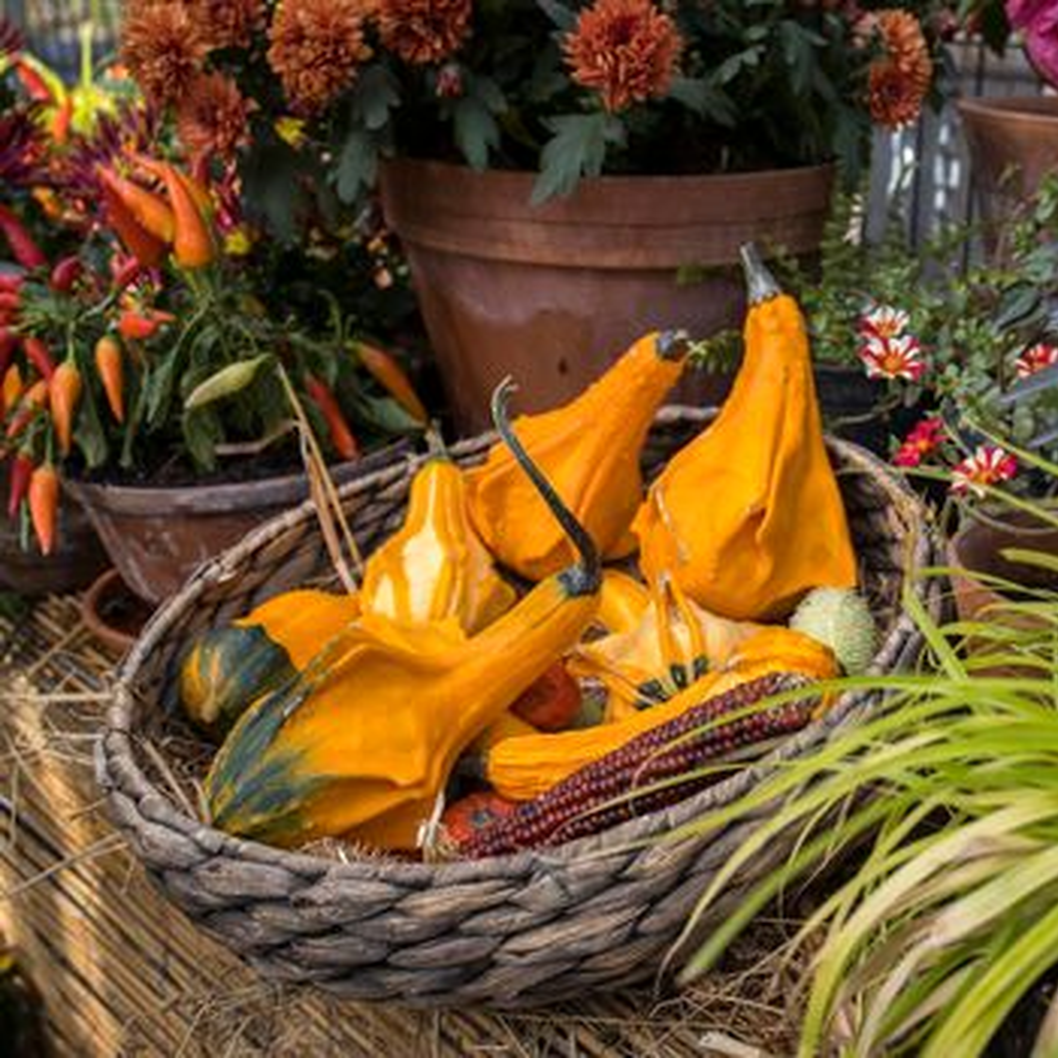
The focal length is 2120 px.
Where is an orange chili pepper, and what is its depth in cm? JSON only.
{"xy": [185, 219], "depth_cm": 131.9}
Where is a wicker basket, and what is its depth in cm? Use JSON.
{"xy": [460, 899], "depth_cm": 95.1}
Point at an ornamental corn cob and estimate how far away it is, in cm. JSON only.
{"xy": [651, 769], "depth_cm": 100.4}
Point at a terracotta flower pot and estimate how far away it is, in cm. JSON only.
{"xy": [581, 270], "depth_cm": 133.9}
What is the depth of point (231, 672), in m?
1.101
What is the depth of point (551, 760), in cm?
108.7
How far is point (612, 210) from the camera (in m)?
1.311
